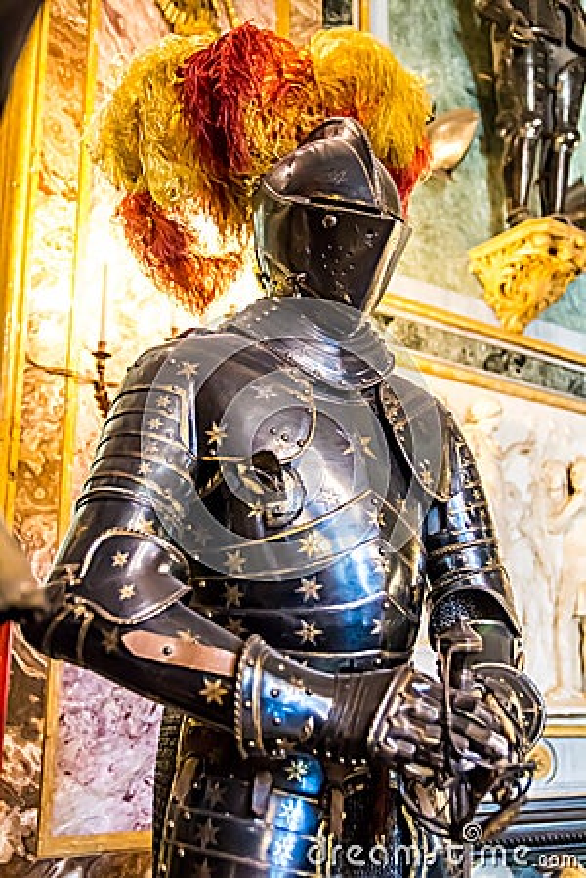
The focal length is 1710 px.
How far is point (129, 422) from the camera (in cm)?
260.1
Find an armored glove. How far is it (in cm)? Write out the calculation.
Pixel: (397, 726)
Opposite edges: (237, 695), (522, 754)
Span in pixels = sqrt((522 - 237)^2 + (754 - 695)^2) = 291 px
True span ≈ 40.9 cm
Distance = focal length * true span / span in pixels = 1710 * 40.9 / 291 = 240.3 cm
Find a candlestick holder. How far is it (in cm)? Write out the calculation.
Pixel: (100, 379)
Opposite edges: (100, 342), (104, 416)
Span in pixels = sqrt((104 - 100)^2 + (416 - 342)^2) = 74 px
True span ≈ 15.4 cm
Distance = focal length * true span / span in pixels = 1710 * 15.4 / 74 = 355.9 cm
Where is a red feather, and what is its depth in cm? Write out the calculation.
Pixel: (174, 254)
Opposite edges: (122, 203), (217, 295)
Span in pixels = sqrt((217 - 122)^2 + (295 - 203)^2) = 132 px
True span ≈ 25.6 cm
Distance = focal length * true span / span in pixels = 1710 * 25.6 / 132 = 331.6 cm
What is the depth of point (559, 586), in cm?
458.9
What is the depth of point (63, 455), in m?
3.498
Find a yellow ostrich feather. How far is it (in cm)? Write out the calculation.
Pixel: (151, 127)
Opposite edges: (145, 190), (159, 41)
Span in pixels = sqrt((159 - 145)^2 + (190 - 41)^2) = 150 px
True span ≈ 27.2 cm
Distance = focal length * true span / span in pixels = 1710 * 27.2 / 150 = 310.1 cm
